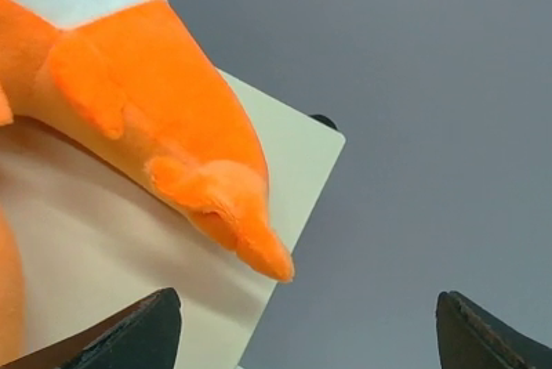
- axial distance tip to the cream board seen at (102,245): 50 mm.
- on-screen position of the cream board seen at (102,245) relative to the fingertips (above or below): Above.
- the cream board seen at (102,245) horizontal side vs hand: Left.
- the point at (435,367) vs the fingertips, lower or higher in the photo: Lower.
